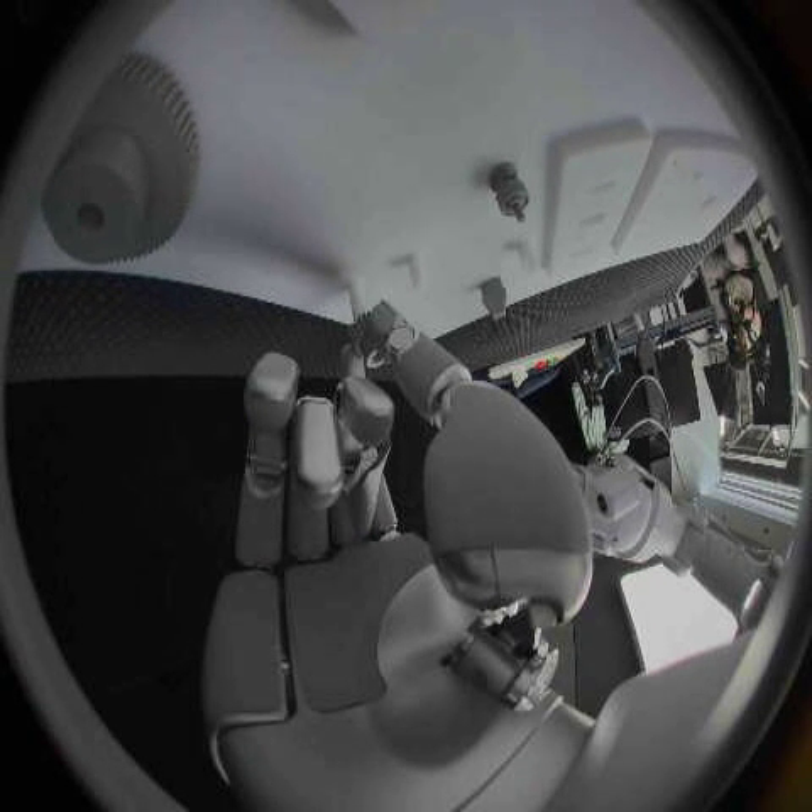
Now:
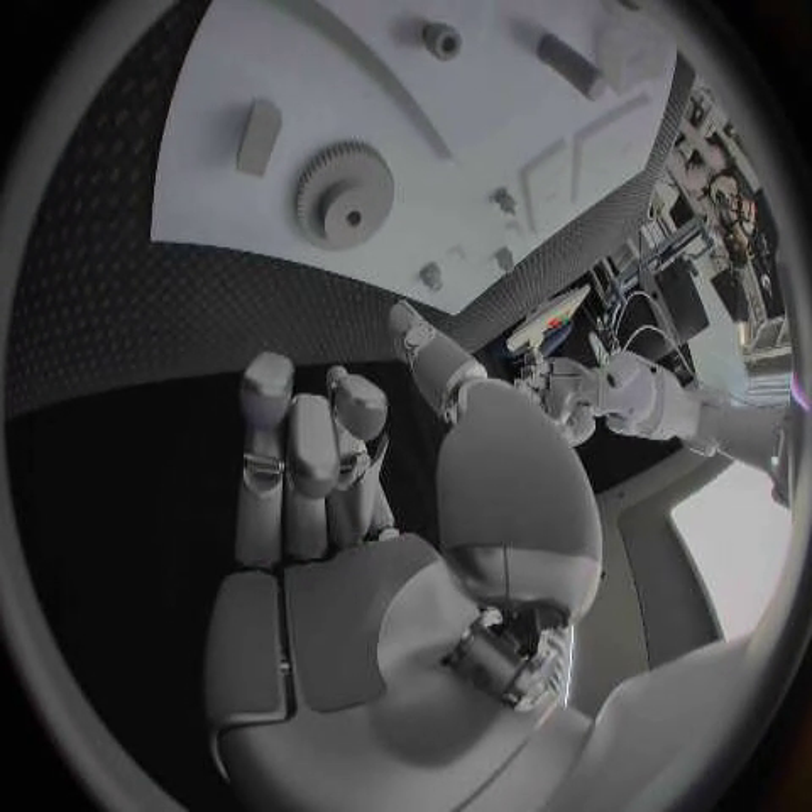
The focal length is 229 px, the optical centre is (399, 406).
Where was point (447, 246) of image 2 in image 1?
[388, 251]
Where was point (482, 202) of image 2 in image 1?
[467, 183]
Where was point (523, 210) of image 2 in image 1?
[539, 221]
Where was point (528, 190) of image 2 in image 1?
[558, 188]
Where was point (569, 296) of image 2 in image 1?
[562, 345]
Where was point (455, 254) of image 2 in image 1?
[407, 268]
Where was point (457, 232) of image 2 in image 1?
[406, 230]
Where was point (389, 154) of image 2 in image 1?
out of view
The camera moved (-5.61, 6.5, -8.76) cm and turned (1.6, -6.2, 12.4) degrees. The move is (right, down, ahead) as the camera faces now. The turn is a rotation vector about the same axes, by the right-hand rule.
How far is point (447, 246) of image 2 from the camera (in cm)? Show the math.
Match in image 1: (388, 251)
Lens distortion: too large to triangulate
Estimated depth ≈ 20.7 cm
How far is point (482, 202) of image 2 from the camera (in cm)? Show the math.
Match in image 1: (467, 183)
Lens distortion: too large to triangulate
Estimated depth ≈ 16.6 cm
